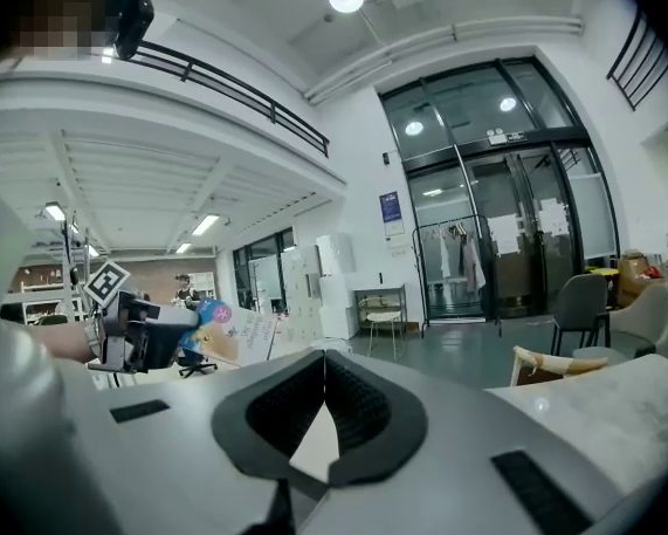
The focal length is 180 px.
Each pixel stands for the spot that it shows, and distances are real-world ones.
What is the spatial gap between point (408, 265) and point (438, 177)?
4.885 ft

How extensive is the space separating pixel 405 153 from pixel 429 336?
2.906 m

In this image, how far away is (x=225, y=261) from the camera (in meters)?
4.458

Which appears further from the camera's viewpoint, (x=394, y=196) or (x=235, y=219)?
(x=235, y=219)

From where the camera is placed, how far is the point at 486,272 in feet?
6.857

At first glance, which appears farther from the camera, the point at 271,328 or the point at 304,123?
the point at 304,123

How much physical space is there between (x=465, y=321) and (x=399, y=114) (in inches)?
148.27

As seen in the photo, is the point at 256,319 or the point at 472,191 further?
the point at 472,191

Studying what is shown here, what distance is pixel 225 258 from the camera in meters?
4.455

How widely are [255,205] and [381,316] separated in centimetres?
308.0

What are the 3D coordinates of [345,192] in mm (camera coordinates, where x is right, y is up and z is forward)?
(211, 1321, 2985)

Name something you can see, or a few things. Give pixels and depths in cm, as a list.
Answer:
- package [229, 330]: 22.4 cm

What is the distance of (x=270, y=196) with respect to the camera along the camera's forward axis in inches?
120.52

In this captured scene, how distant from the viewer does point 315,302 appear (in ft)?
9.507

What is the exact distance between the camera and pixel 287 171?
1.946m

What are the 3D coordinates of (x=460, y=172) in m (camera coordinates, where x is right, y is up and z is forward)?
(1.941, 1.443, 2.202)

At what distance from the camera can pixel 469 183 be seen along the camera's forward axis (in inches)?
83.29

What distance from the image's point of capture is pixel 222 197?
263.0cm
